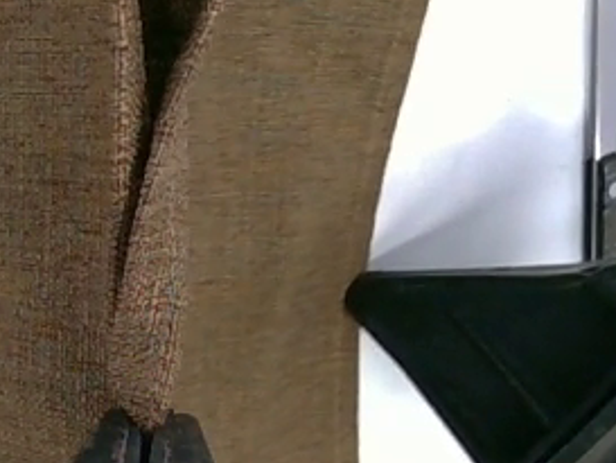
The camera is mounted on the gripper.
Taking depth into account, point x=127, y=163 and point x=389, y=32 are 13 cm apart.
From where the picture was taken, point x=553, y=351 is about 25 cm away.
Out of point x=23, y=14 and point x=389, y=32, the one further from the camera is point x=389, y=32.
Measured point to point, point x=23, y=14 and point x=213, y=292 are 11 cm apart.
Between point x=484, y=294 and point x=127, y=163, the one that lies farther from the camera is point x=484, y=294.
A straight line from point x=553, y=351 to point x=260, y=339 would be 9 cm long.
